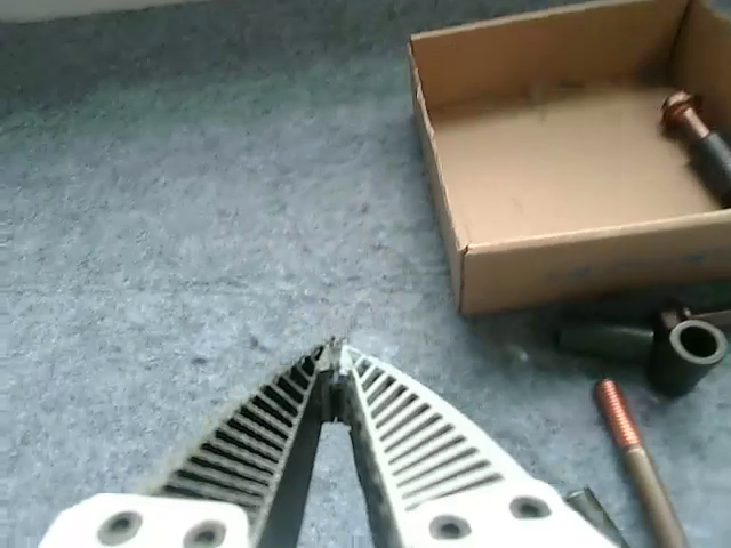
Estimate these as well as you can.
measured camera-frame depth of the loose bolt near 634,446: 7.3 inches.
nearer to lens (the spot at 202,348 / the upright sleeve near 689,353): The upright sleeve near 689,353.
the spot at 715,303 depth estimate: 8.6 inches.
